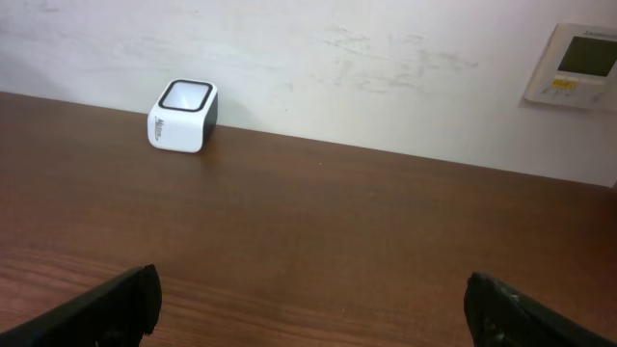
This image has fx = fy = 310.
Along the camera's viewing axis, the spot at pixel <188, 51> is 578 mm out.
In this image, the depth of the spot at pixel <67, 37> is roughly 588 mm.
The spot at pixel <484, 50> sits 523 mm from the camera.
